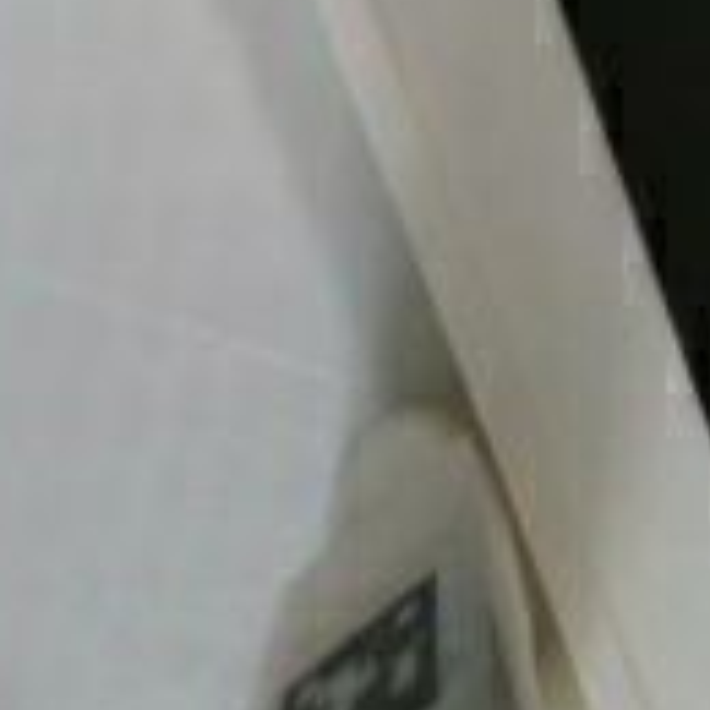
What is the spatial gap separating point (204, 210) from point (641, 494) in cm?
7.5

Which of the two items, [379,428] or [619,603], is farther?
[379,428]

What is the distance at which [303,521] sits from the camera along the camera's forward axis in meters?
0.15

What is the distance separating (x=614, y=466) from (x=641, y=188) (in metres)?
0.04

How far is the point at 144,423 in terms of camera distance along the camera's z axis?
0.15 meters

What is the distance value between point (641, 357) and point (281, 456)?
0.06 metres

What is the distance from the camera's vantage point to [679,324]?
145 mm

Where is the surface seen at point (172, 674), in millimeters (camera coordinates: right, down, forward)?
(-32, 32, 157)

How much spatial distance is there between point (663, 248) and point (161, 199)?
0.278 ft

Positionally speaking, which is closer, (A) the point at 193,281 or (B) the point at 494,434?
(B) the point at 494,434

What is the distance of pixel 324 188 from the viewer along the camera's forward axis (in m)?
0.14

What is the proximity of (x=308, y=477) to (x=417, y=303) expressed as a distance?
2.6 cm

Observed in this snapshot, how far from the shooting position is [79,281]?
15.1cm

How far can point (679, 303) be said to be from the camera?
0.14m

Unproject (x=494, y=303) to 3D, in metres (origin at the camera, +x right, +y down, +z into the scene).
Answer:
(0.020, -0.004, 0.121)

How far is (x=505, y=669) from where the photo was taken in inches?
3.41

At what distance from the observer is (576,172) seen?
0.12 meters

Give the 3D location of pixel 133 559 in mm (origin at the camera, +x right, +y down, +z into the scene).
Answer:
(-38, 20, 155)

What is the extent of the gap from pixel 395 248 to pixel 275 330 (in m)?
0.02

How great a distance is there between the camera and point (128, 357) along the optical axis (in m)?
0.15
